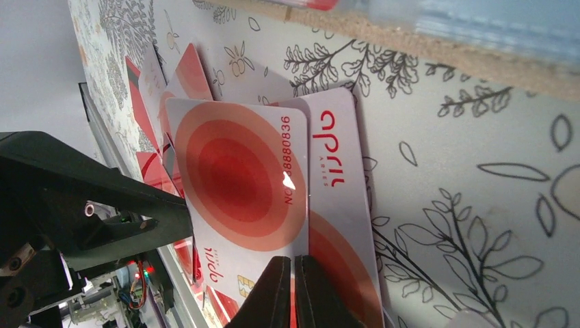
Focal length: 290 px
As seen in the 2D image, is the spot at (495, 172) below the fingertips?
no
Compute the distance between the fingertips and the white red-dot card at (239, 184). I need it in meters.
0.034 metres
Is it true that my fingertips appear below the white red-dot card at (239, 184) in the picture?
yes
